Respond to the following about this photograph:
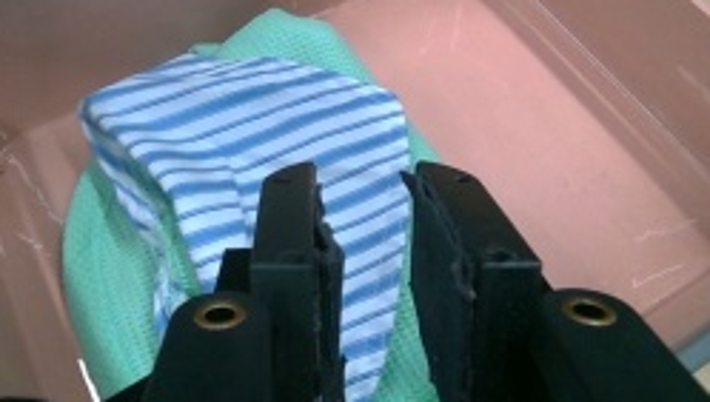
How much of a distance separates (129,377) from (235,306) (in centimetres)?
13.9

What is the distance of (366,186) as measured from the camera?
0.205m

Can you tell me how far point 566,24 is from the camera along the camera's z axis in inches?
10.84

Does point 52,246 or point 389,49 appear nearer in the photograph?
point 52,246

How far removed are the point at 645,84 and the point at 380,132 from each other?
0.389 feet

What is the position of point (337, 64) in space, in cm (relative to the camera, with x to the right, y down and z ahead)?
(-0.7, -5.2, 23.4)

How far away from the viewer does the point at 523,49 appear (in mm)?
272

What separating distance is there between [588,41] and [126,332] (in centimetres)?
21.8

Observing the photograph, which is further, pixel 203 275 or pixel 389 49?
pixel 389 49

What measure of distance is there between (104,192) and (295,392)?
0.531 ft

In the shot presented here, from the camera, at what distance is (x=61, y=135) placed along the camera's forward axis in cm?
23.4

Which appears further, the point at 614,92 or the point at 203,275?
the point at 614,92

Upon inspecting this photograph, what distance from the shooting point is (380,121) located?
0.213m

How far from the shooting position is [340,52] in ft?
0.779

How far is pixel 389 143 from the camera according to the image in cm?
20.9

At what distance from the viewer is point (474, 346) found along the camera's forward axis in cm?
7.8

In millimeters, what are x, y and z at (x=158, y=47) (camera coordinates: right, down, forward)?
(-79, -62, 240)
